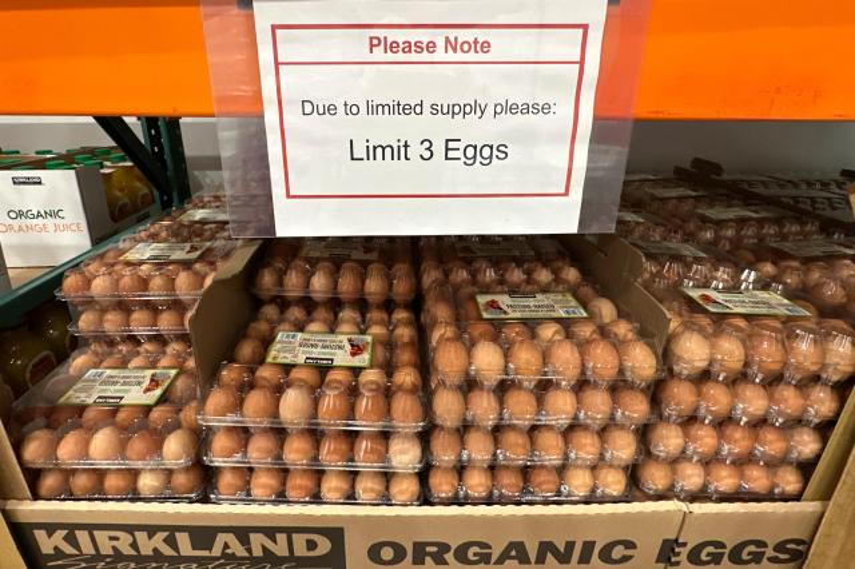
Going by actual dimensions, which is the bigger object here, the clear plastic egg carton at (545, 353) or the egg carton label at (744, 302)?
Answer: The clear plastic egg carton
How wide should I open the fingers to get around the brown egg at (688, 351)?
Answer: 0.052 m
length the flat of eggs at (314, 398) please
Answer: 0.247 m
